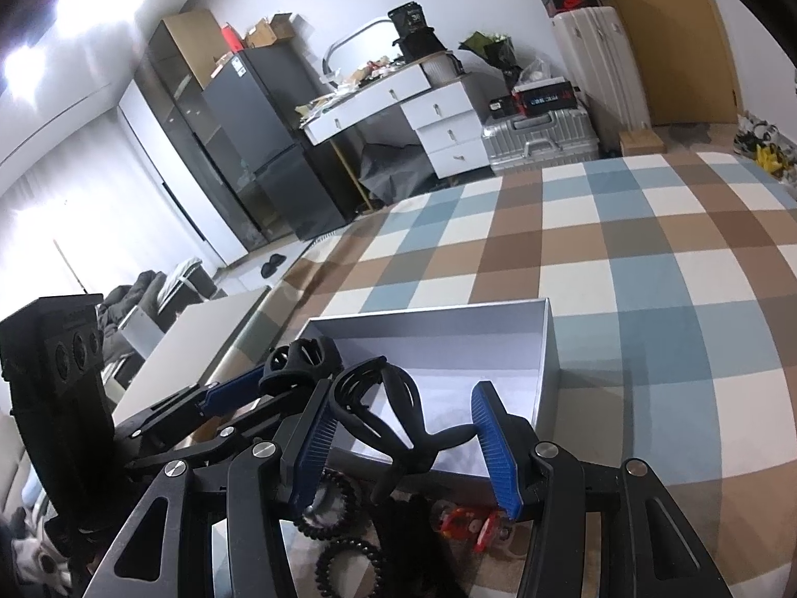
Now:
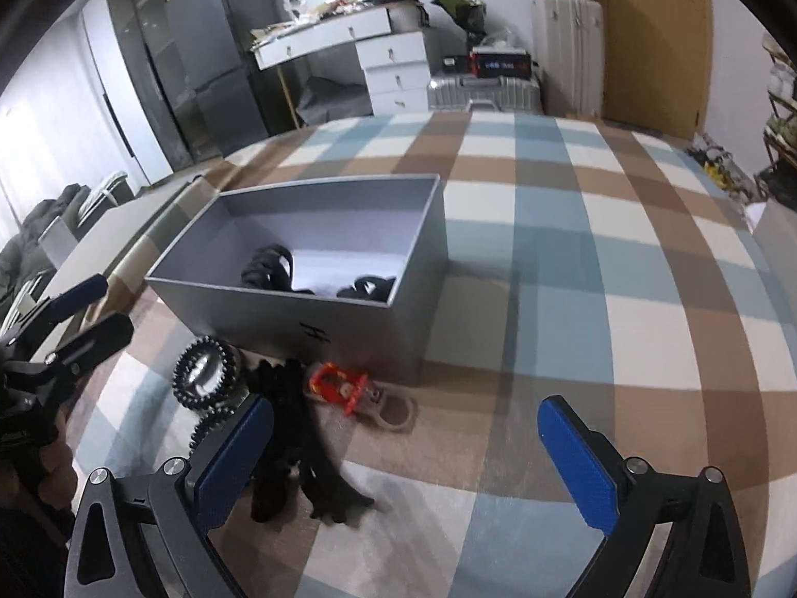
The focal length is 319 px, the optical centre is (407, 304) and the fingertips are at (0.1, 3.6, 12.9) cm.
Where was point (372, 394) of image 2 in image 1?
[502, 533]
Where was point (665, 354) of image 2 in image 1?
[768, 431]
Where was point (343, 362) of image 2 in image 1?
[471, 502]
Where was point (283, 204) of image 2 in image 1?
[387, 329]
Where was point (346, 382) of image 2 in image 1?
[474, 519]
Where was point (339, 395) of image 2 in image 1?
[468, 532]
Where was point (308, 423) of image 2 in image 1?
[439, 554]
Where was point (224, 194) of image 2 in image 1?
[319, 318]
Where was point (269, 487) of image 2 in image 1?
out of view
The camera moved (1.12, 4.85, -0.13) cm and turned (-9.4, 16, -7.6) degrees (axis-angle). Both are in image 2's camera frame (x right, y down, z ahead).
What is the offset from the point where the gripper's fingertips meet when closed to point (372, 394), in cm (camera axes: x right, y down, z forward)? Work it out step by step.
Match in image 1: (502, 533)
Lens distortion: too large to triangulate
Depth by eye ≈ 14.6 cm
Right of the camera ≈ -1.6 cm
Down from the camera ≈ 4.3 cm
From the fingertips = (right, down, depth) - fingertips = (-1.6, 4.3, 14.6) - (0.1, 3.6, 12.9) = (-1.7, 0.7, 1.7) cm
Between the fingers? maybe
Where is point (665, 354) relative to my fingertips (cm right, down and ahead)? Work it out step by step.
Match in image 1: (768, 431)
Lens distortion: too large to triangulate
Depth by eye ≈ 13.9 cm
Right of the camera ≈ 15.1 cm
Down from the camera ≈ 2.9 cm
From the fingertips = (right, down, depth) - fingertips = (15.1, 2.9, 13.9) - (0.1, 3.6, 12.9) = (15.0, -0.7, 1.0) cm
Between the fingers? no
